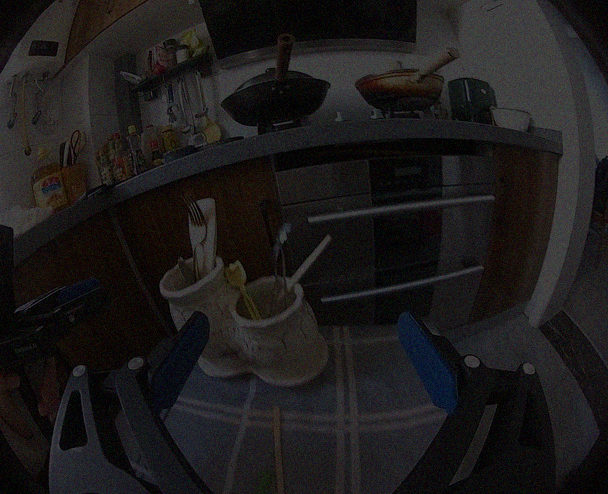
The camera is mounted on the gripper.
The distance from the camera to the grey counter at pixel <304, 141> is 16.5 inches.
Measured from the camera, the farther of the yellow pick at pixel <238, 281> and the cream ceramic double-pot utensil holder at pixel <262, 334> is the yellow pick.
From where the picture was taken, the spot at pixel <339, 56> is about 30.4 inches away.
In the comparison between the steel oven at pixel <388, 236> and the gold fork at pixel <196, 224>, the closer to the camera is the gold fork.
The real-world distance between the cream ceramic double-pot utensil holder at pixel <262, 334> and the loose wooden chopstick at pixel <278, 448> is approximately 5.3 inches.
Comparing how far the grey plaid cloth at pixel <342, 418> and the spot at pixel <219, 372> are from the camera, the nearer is the grey plaid cloth at pixel <342, 418>.
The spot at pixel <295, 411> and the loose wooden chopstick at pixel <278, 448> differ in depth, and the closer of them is the loose wooden chopstick at pixel <278, 448>.
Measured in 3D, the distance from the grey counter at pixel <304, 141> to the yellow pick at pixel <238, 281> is 12.1 inches.
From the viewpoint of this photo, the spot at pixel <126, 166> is 27.7 inches away.
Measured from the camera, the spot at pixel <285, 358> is 8.7 inches away.
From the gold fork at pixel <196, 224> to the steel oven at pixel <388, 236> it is 17.2 inches.
